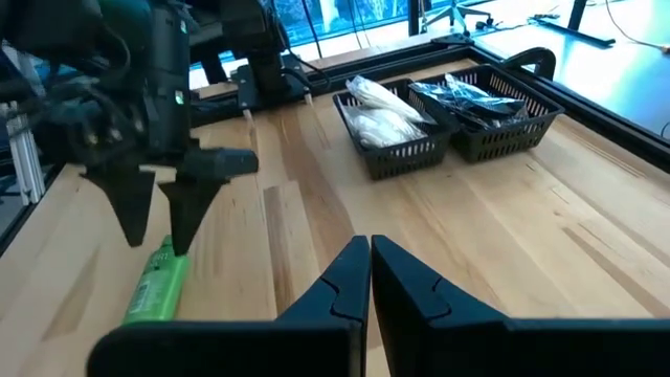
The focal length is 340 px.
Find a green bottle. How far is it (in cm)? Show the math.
Location: (152, 307)
Endpoints: (140, 277), (179, 293)
Size in pixels = sqrt((179 - 140)^2 + (293 - 277)^2) = 42 px
True size: about 3.7 cm
Depth = focal length * true size / size in pixels = 340 * 3.7 / 42 = 30.0 cm
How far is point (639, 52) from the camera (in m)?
2.346
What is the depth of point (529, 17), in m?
3.169
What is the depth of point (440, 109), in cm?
40.3
